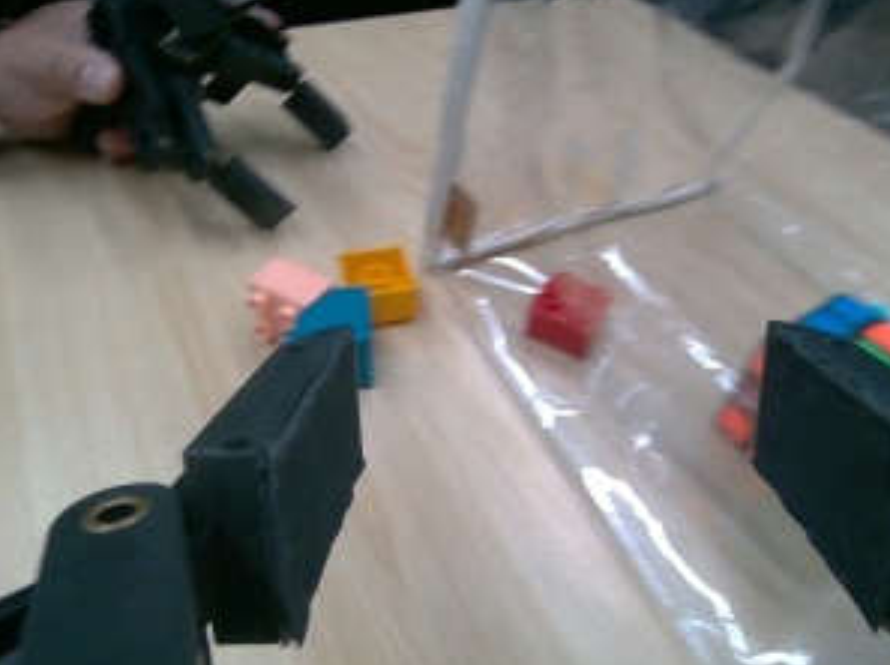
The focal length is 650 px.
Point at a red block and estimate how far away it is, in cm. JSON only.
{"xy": [570, 304], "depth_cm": 30.4}
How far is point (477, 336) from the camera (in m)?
0.308
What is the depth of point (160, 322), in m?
0.297
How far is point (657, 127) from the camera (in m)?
0.466
